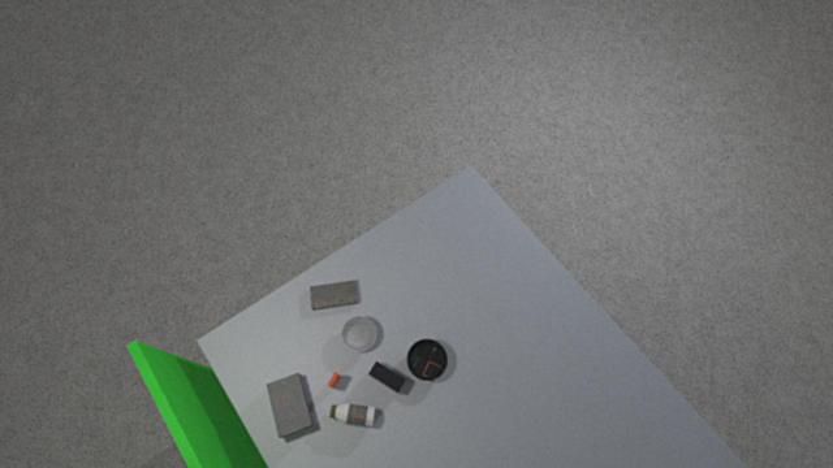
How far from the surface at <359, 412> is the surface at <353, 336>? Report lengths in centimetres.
19.4 cm.
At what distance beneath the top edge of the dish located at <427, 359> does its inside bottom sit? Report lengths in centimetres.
2.4 cm.
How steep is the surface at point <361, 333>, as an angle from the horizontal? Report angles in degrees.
1 deg.
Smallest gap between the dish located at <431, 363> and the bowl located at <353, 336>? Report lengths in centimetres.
8.8 cm.
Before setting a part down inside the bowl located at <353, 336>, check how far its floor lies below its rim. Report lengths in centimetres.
2.3 cm.
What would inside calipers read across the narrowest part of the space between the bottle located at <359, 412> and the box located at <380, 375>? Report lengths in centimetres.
5.6 cm.
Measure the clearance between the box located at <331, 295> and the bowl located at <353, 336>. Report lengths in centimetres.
4.3 cm.
